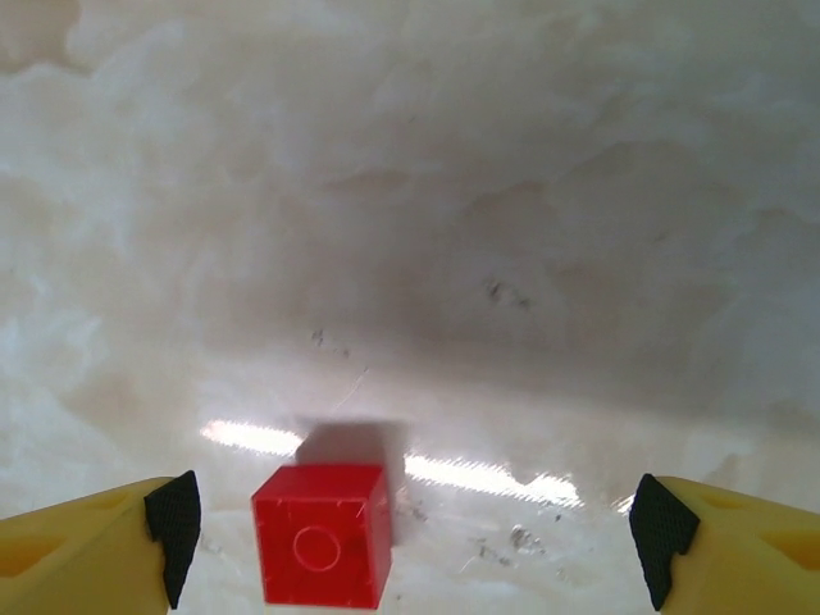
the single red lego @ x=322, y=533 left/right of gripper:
Left.
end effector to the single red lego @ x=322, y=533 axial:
2.5 centimeters.
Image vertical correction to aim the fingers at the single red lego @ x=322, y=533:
Down.
